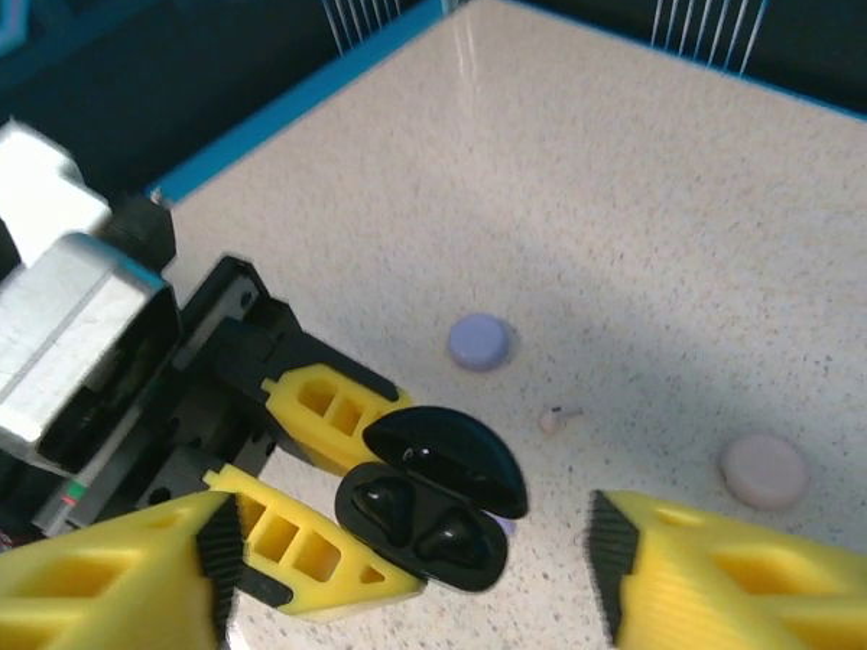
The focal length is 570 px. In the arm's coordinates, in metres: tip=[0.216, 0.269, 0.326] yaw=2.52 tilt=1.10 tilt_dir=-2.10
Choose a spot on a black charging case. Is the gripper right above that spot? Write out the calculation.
Black charging case: at (434, 514)
Spot straight below the gripper: (459, 587)
Offset right in the image: about -0.005 m
Offset up in the image: about 0.017 m
Image right, in the arm's axes = (cos(yaw), sin(yaw)) = (cos(2.52), sin(2.52)) = (-0.813, 0.582)
Image up, in the arm's axes = (-sin(yaw), cos(yaw)) = (-0.582, -0.813)
Move = offset right * image right + offset up * image up = -0.005 * (-0.813, 0.582) + 0.017 * (-0.582, -0.813) = (-0.006, -0.017) m
New position = tip + move = (0.216, 0.269) + (-0.006, -0.017) = (0.210, 0.252) m
Distance to move = sqrt((-0.006)^2 + (-0.017)^2) = 0.018 m
Lined up (within 0.02 m)? 0.018 < 0.02, so yes
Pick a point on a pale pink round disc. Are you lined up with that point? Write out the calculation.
Pale pink round disc: at (762, 468)
Spot straight below the gripper: (459, 587)
Offset right in the image: about 0.173 m
Offset up in the image: about 0.103 m
Image right, in the arm's axes = (cos(yaw), sin(yaw)) = (cos(2.52), sin(2.52)) = (-0.813, 0.582)
Image up, in the arm's axes = (-sin(yaw), cos(yaw)) = (-0.582, -0.813)
Move = offset right * image right + offset up * image up = 0.173 * (-0.813, 0.582) + 0.103 * (-0.582, -0.813) = (-0.201, 0.017) m
New position = tip + move = (0.216, 0.269) + (-0.201, 0.017) = (0.015, 0.286) m
Distance to move = sqrt((-0.201)^2 + 0.017^2) = 0.202 m
Lined up (within 0.02 m)? 0.202 >= 0.02, so no
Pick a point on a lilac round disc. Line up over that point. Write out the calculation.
Lilac round disc: at (480, 340)
Spot straight below the gripper: (459, 587)
Offset right in the image: about 0.001 m
Offset up in the image: about 0.225 m
Image right, in the arm's axes = (cos(yaw), sin(yaw)) = (cos(2.52), sin(2.52)) = (-0.813, 0.582)
Image up, in the arm's axes = (-sin(yaw), cos(yaw)) = (-0.582, -0.813)
Move = offset right * image right + offset up * image up = 0.001 * (-0.813, 0.582) + 0.225 * (-0.582, -0.813) = (-0.132, -0.182) m
New position = tip + move = (0.216, 0.269) + (-0.132, -0.182) = (0.084, 0.087) m
Distance to move = sqrt((-0.132)^2 + (-0.182)^2) = 0.225 m
Already lined up (within 0.02 m)? 0.225 >= 0.02, so no
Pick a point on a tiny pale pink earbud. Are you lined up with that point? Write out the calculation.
Tiny pale pink earbud: at (559, 419)
Spot straight below the gripper: (459, 587)
Offset right in the image: about 0.054 m
Offset up in the image: about 0.157 m
Image right, in the arm's axes = (cos(yaw), sin(yaw)) = (cos(2.52), sin(2.52)) = (-0.813, 0.582)
Image up, in the arm's axes = (-sin(yaw), cos(yaw)) = (-0.582, -0.813)
Move = offset right * image right + offset up * image up = 0.054 * (-0.813, 0.582) + 0.157 * (-0.582, -0.813) = (-0.135, -0.096) m
New position = tip + move = (0.216, 0.269) + (-0.135, -0.096) = (0.081, 0.173) m
Distance to move = sqrt((-0.135)^2 + (-0.096)^2) = 0.166 m
Lined up (within 0.02 m)? 0.166 >= 0.02, so no
